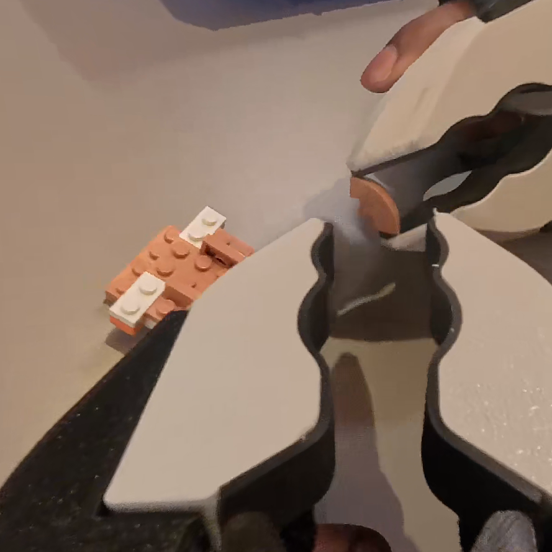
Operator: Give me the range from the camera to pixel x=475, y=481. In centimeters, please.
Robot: 6.5cm from the camera.
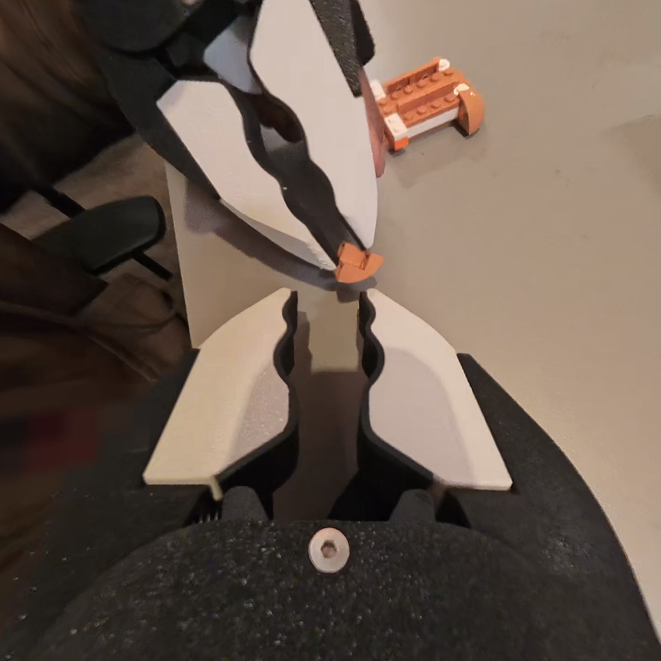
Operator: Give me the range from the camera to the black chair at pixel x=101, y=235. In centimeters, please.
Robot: 37.3cm from the camera.
